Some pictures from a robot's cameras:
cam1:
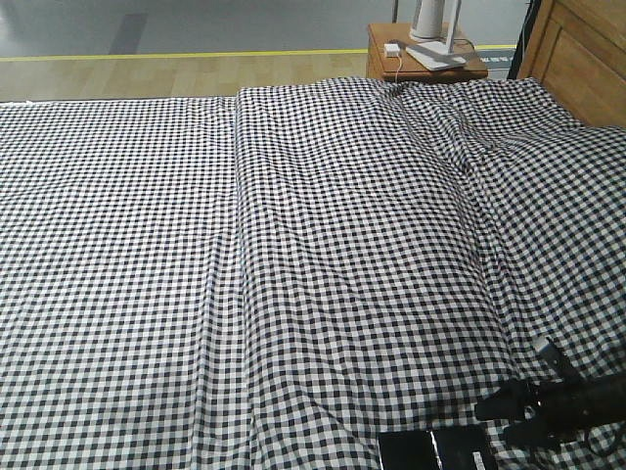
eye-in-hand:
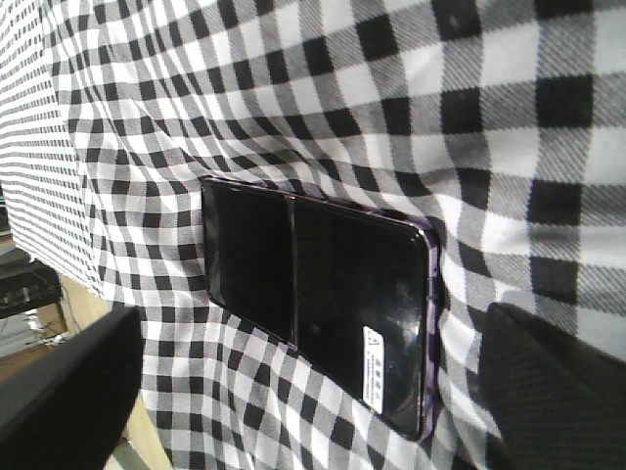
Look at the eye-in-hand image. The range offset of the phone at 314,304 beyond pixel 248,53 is 4 cm.
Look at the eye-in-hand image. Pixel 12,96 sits 82 cm from the camera.
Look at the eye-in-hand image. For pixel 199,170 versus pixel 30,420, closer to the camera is pixel 30,420.
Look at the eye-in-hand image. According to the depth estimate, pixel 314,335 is 21 cm from the camera.
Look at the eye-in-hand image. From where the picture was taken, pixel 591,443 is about 8 cm away.
